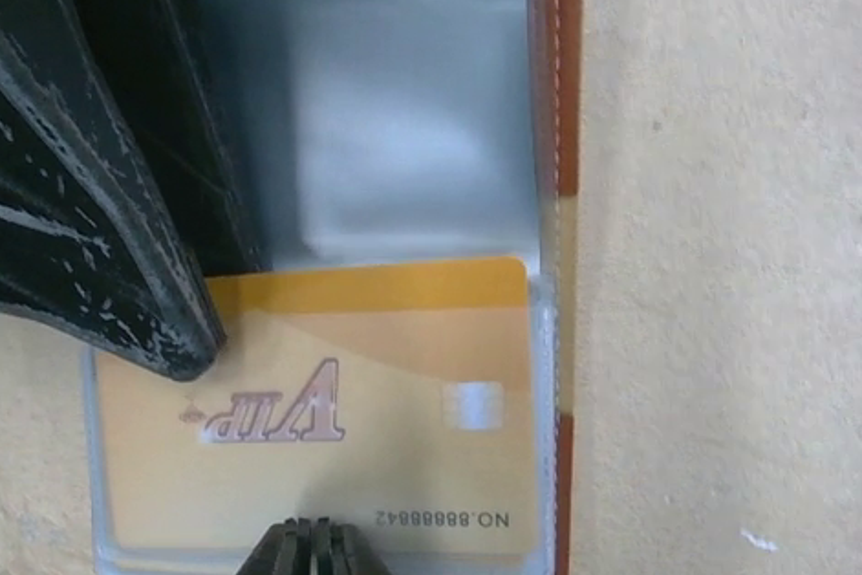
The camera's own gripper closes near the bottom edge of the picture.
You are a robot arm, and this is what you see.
### How much further along its pointing direction must the tool tip go to reach the level of the gold credit card seen at (352, 420)?
To be level with the gold credit card seen at (352, 420), the gripper must still advance 0.6 in.

### How far sideways must you move the gripper to be aligned with the gold credit card seen at (352, 420)?
The arm's lateral step to align the jaws with the gold credit card seen at (352, 420) is 0.3 in right.

